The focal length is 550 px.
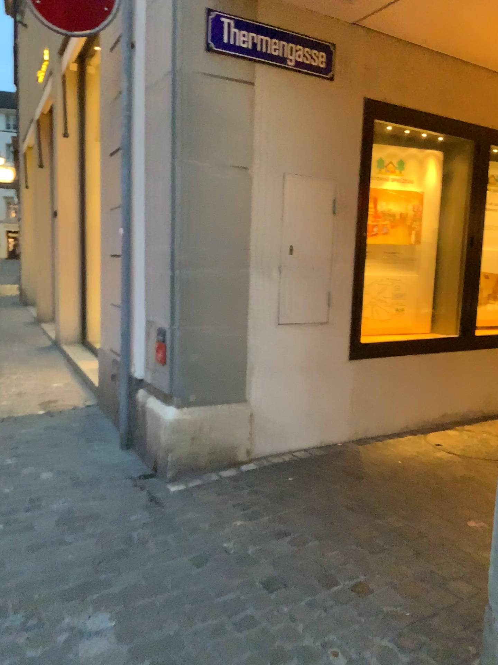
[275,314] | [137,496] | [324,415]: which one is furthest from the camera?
[324,415]

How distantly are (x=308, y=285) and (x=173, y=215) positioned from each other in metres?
0.98

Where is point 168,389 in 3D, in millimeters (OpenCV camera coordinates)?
(-444, 360, 3082)

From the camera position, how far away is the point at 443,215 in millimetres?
4230

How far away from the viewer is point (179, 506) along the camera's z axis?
107 inches

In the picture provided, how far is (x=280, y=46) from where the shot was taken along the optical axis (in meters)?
3.12

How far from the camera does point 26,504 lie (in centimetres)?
273

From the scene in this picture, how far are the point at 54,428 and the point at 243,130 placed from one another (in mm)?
2440

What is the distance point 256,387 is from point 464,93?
103 inches

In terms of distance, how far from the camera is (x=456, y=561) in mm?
2227

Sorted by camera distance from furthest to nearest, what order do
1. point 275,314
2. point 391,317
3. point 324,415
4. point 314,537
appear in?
point 391,317
point 324,415
point 275,314
point 314,537

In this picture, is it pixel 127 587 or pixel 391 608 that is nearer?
pixel 391 608

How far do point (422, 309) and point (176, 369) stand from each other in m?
2.24

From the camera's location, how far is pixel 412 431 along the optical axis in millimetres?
4133

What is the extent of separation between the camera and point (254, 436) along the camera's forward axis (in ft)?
11.1

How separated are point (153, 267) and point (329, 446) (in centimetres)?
164

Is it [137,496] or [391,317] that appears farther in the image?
[391,317]

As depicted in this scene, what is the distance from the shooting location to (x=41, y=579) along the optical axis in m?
2.12

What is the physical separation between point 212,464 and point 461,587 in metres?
1.54

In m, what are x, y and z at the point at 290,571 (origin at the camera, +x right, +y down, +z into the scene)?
(0.17, 0.96, 2.15)

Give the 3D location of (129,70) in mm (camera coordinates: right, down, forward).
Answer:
(-710, -1528, 3307)

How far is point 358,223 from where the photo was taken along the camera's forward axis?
3545 mm

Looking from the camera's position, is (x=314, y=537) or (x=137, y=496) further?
(x=137, y=496)
